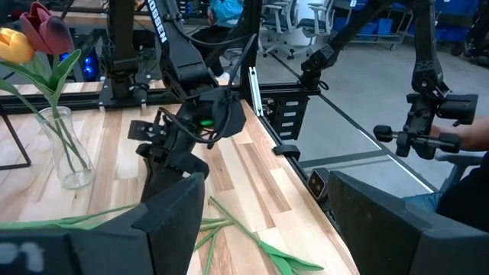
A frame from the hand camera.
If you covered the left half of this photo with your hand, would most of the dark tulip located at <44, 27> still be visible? no
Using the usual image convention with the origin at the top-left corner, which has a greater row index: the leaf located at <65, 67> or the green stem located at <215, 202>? the green stem
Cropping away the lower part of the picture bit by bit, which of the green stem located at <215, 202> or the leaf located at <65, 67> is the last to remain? the leaf
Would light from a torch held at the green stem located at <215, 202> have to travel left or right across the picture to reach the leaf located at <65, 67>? left
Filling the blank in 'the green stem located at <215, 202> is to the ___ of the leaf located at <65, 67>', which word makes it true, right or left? right
